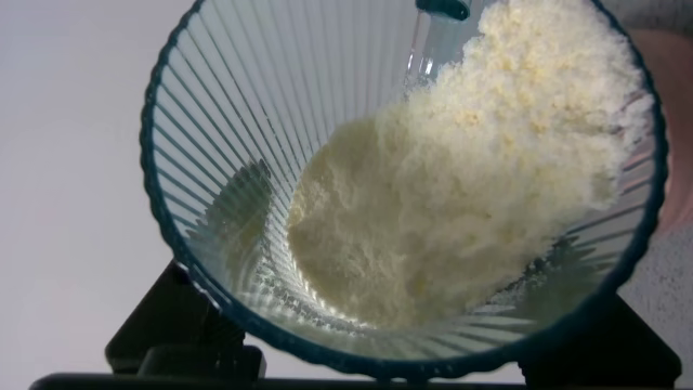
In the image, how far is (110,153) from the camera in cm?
35.1

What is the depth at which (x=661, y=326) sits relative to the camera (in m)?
0.302

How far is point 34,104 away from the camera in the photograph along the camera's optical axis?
1.158ft

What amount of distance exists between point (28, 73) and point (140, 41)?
0.129 m

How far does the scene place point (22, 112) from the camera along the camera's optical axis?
35.5cm

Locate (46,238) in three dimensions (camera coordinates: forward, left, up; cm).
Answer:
(37.4, 31.8, -4.9)

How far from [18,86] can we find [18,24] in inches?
2.35

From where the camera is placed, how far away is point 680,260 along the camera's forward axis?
270mm

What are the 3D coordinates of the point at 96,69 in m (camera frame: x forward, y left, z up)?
(0.339, 0.238, 0.121)

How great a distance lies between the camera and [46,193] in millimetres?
366

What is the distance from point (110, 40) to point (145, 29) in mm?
39

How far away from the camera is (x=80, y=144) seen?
0.353m

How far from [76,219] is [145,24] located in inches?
8.42

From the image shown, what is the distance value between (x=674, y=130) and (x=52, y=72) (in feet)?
1.622

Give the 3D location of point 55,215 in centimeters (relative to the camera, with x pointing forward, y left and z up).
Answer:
(36.8, 30.2, -2.3)

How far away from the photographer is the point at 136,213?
14.13 inches

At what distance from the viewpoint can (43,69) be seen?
0.347 m

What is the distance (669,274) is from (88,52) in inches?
21.89
